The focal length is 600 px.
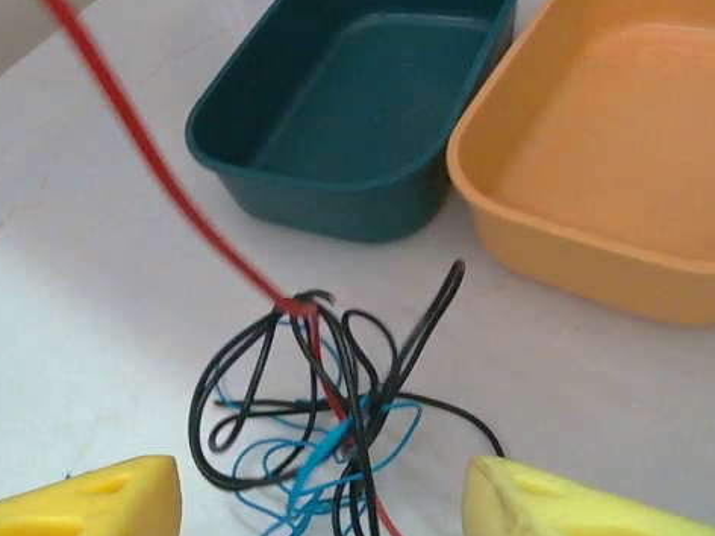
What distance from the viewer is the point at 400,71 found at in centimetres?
44.4

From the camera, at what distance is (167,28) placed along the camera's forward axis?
560 millimetres

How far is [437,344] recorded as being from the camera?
31.4cm

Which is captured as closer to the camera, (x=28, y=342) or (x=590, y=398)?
(x=590, y=398)

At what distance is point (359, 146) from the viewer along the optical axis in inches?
16.06

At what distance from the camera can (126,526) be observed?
69mm

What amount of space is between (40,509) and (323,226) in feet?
0.93

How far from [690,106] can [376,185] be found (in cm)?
20.7

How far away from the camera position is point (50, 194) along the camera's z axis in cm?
45.3

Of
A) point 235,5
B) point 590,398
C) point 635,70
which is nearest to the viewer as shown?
point 590,398

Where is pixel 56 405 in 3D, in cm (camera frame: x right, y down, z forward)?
(-17.8, 8.1, 33.8)

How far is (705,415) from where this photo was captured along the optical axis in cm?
26.9

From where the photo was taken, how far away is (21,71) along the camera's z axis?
57.6 centimetres

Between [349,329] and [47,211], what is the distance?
271 millimetres

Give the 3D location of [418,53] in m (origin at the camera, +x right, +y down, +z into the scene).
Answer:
(0.045, -0.160, 0.450)

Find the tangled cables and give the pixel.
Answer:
[317, 411]

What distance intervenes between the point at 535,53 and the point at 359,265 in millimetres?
161

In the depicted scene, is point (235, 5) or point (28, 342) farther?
point (235, 5)
